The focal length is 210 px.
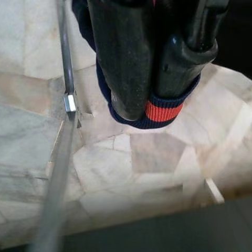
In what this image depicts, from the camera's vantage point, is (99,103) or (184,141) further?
(184,141)

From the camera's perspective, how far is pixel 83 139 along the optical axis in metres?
0.910

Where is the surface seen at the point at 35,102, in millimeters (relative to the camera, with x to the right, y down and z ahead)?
(-327, -85, 787)

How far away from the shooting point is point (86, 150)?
943 mm

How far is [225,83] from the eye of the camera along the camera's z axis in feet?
2.859

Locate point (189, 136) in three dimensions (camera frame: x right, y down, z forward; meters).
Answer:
(0.306, 0.049, 1.000)

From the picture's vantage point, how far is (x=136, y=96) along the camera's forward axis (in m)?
0.070

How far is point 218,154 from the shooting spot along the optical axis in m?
1.104

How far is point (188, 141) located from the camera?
40.08 inches

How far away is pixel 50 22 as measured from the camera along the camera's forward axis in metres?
0.654

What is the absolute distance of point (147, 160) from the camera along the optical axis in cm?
104.5

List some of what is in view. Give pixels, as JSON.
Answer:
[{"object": "rack leg", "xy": [62, 146]}, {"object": "dark navy garment", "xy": [165, 111]}]

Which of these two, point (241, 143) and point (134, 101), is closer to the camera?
point (134, 101)

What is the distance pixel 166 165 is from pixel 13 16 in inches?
34.32

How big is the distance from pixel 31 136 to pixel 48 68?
0.966ft

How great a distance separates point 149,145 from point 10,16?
0.699 m

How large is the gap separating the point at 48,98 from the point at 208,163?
34.21 inches

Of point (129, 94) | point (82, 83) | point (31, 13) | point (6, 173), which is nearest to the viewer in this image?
point (129, 94)
